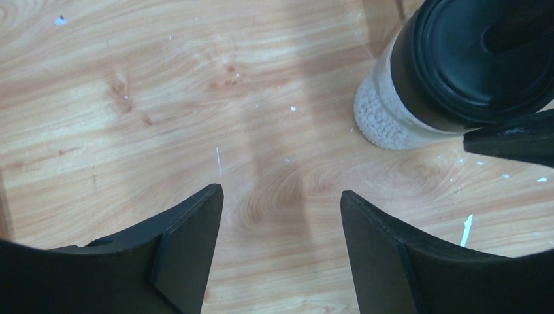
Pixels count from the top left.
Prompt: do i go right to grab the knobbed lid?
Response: yep

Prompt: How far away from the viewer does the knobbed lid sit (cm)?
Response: 10.5

